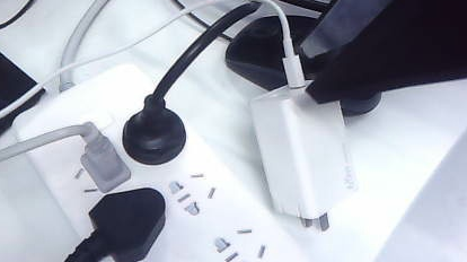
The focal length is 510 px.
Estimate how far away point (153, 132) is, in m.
0.30
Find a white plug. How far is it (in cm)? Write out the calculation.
Position in the image: (299, 131)
Endpoints: (290, 87), (322, 229)
Size in pixels = √((322 − 290)² + (229 − 87)²) = 146 px
Physical size ≈ 8.6 cm
Depth = focal length × physical size / size in pixels = 510 × 8.6 / 146 = 30.0 cm
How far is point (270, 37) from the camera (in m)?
0.36
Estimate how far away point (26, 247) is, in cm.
30.6
